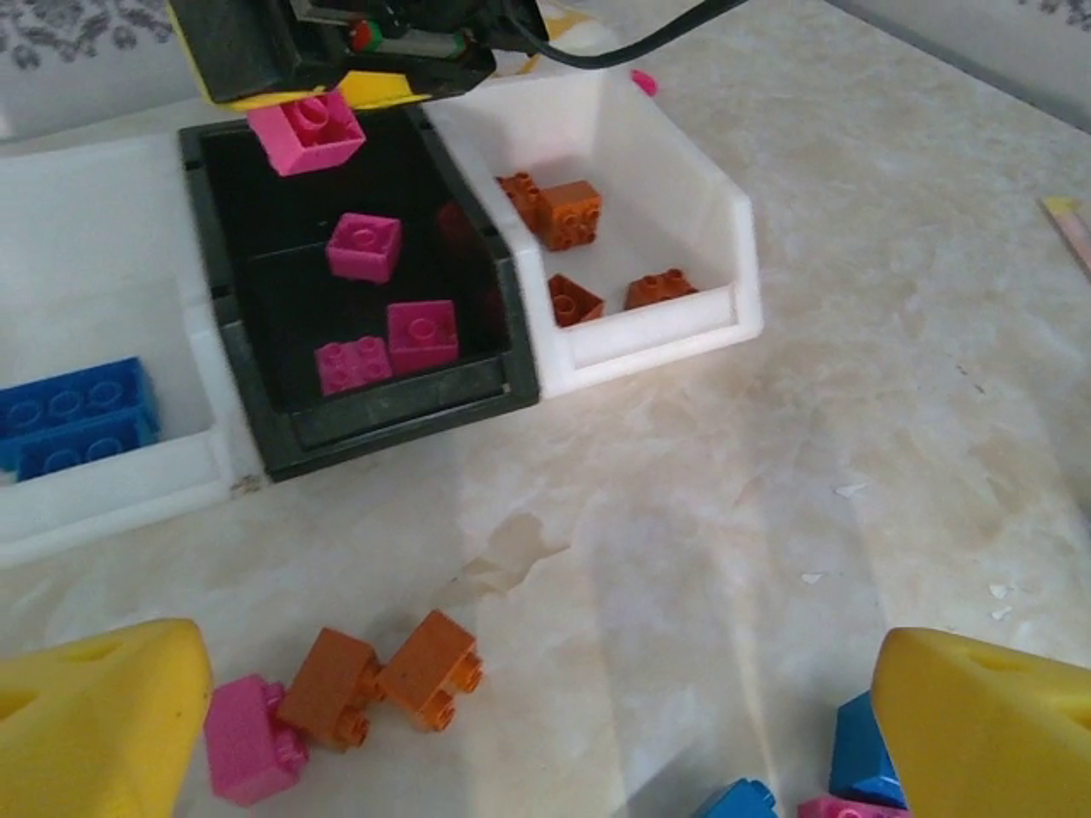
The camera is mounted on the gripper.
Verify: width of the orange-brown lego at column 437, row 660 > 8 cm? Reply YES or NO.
NO
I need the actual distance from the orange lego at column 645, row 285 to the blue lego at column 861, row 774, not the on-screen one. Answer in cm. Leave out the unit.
23.5
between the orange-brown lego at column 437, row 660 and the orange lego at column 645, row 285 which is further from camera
orange lego
